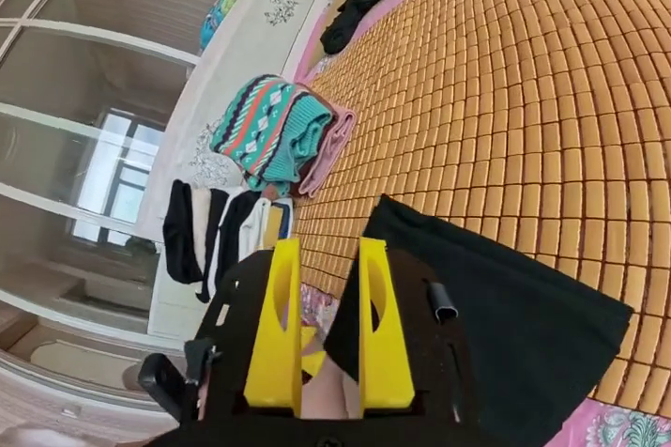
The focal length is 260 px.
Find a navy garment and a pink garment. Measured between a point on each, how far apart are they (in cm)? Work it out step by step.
Navy garment: pixel (541, 339), depth ~ 20.8 cm
Pink garment: pixel (334, 142), depth ~ 69.8 cm
Offset in the image plane ~ 42.2 cm
Depth offset = 69.8 - 20.8 = 49.0 cm
Straight-line distance = sqrt(offset in the image plane**2 + depth offset**2) = sqrt(42.2**2 + 49.0**2) = 64.7 cm
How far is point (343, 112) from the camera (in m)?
0.663
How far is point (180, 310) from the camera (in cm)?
140.6
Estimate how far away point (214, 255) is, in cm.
77.7
